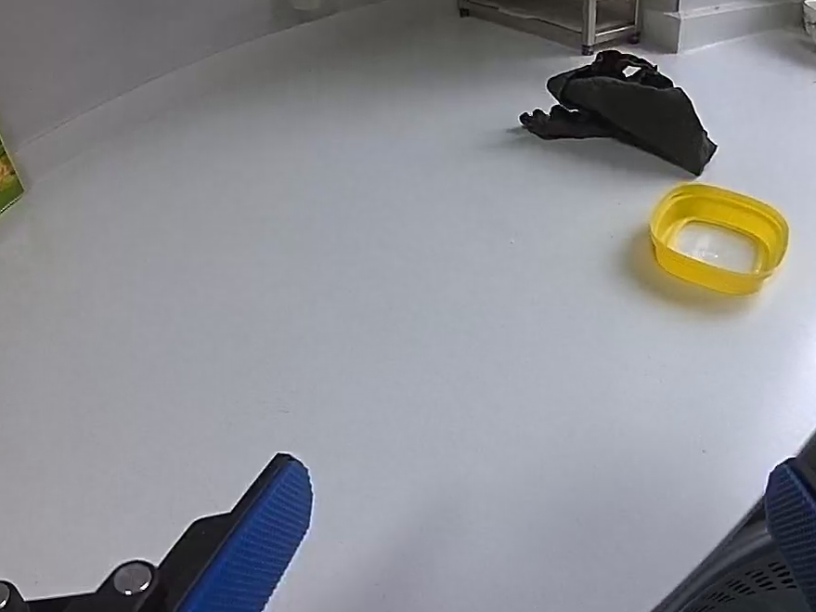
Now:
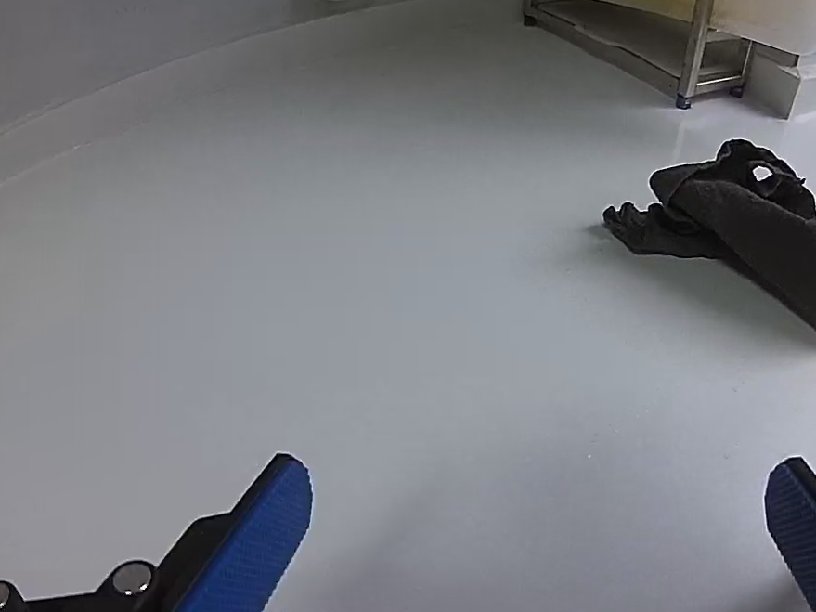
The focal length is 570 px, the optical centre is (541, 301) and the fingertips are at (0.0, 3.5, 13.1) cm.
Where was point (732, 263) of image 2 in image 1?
[617, 136]
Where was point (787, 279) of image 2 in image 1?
[653, 134]
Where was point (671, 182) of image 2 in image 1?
[560, 83]
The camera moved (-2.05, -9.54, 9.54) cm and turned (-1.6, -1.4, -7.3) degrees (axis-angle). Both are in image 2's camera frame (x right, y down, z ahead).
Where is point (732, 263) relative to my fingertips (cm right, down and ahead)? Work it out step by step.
Same point in image 1: (617, 136)
Lens distortion: small
Corrected for the turn = (617, 136) rotated by (1.6, 1.4, 7.3) degrees = (654, 130)
Disparity in y = 130 - 263 = -133 px
Pixels from centre = 130 - 301 = -171 px
Depth = (focal length * move down - pixels from centre * move ahead) / disparity = (570 * (-9.54) - (-171) * 9.54) / (-133) = (-5437.8 - (-1631.34)) / (-133) = -3806.46 / (-133) = 28.6 cm
Right of the camera ~ 10.0 cm
Down from the camera ~ -2.0 cm
From the fingertips = (right, down, depth) - fingertips = (10.0, -2.0, 28.6) - (0.0, 3.5, 13.1) = (10.0, -5.5, 15.5) cm
Between the fingers? no
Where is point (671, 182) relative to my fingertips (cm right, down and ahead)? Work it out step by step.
Same point in image 1: (560, 83)
Lens distortion: too large to triangulate
Depth by eye ~ 25.5 cm
Right of the camera ~ 6.1 cm
Down from the camera ~ -5.5 cm
From the fingertips = (right, down, depth) - fingertips = (6.1, -5.5, 25.5) - (0.0, 3.5, 13.1) = (6.1, -9.0, 12.4) cm
Between the fingers? no
